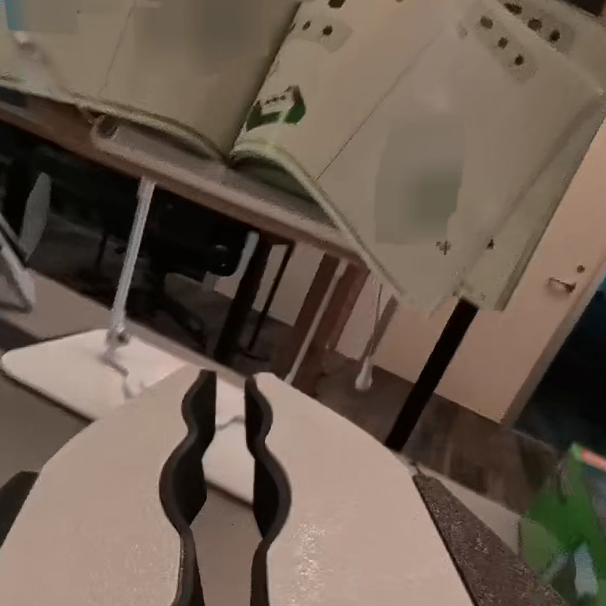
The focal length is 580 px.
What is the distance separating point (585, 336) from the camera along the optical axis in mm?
3628

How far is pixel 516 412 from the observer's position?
3.691m

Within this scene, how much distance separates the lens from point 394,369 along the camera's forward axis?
391.0 centimetres

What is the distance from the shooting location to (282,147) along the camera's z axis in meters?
0.326

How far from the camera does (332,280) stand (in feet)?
7.936

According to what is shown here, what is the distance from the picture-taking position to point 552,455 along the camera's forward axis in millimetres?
3566

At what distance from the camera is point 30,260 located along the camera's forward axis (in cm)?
297.0
